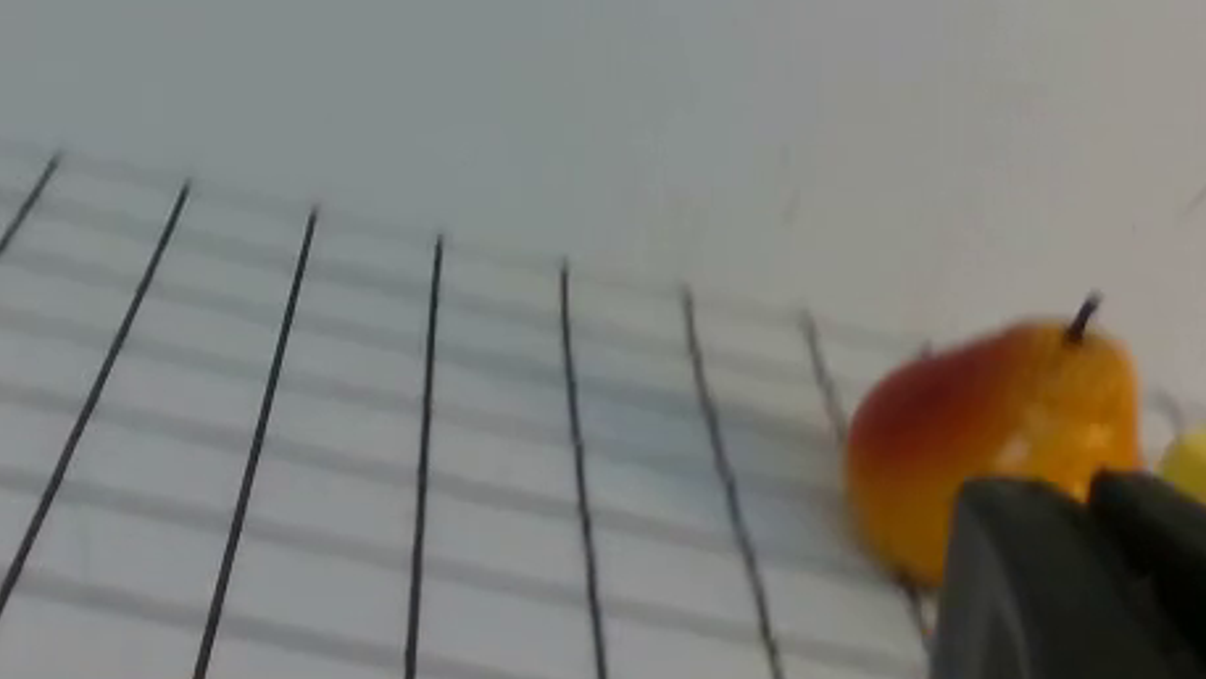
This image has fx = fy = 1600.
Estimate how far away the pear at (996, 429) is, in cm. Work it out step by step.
True size ≈ 9.4 cm
Edges: (852, 516), (1128, 351)
Size in pixels = √((1128 - 852)² + (516 - 351)²) = 322 px
Depth = focal length · true size / size in pixels = 1600 · 9.4 / 322 = 46.7 cm
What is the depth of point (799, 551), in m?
0.491
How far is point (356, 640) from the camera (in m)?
0.406
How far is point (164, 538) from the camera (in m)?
0.424
